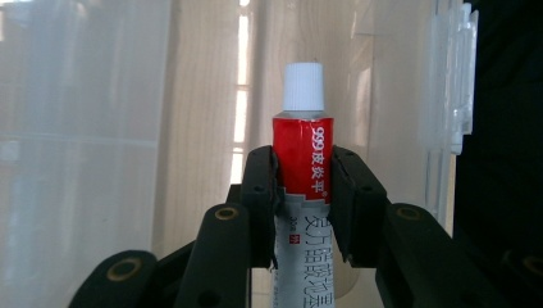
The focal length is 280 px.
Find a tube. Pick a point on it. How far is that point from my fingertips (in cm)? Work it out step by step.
Where the fingertips would meet: at (295, 172), depth ≈ 11.4 cm
Tube: at (302, 125), depth ≈ 9.4 cm
Forward = object depth − fingertip depth = 9.4 − 11.4 = -2.0 cm
Right of the fingertips ≈ 0.1 cm
Down from the fingertips ≈ -1.7 cm
Straight-line distance = √(forward² + right² + down²) = √((-2.0)² + 0.1² + (-1.7)²) = 2.6 cm
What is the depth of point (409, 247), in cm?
6.1
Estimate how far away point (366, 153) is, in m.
0.218
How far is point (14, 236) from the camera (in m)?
0.236
